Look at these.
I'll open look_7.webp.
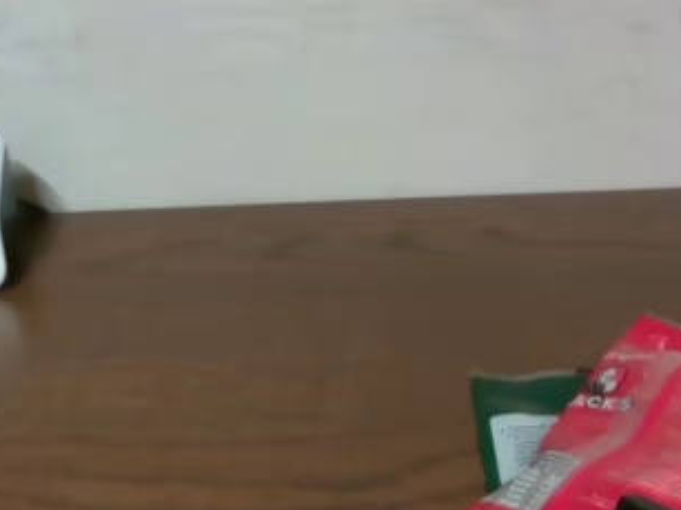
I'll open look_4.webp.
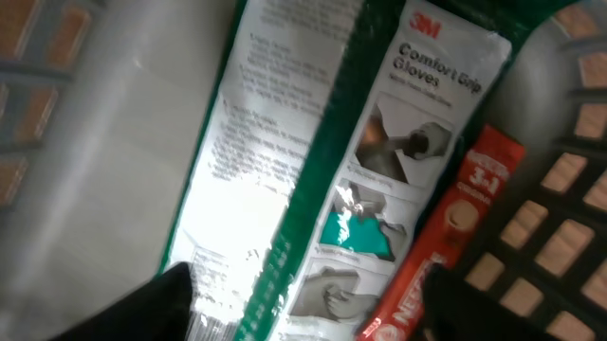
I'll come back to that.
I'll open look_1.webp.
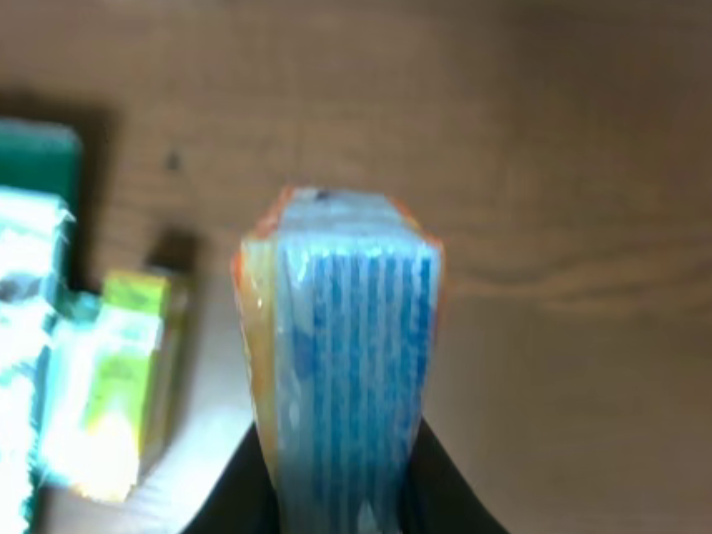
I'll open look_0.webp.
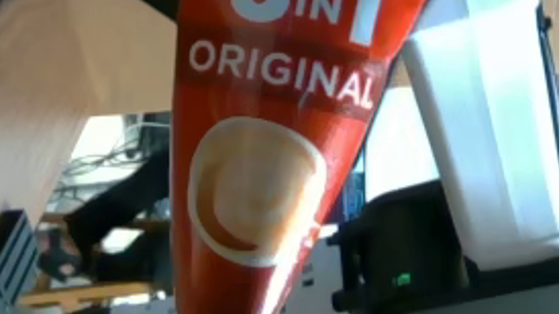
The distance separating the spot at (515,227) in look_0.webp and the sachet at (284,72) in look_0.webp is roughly 30.2 cm.
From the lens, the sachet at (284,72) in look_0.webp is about 7.5 cm away.
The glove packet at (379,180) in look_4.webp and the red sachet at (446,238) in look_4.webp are 5.5 cm apart.
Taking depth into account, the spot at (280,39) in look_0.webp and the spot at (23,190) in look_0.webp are 70.7 cm apart.
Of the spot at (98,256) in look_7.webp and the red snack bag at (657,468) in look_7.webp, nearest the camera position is the red snack bag at (657,468) in look_7.webp.
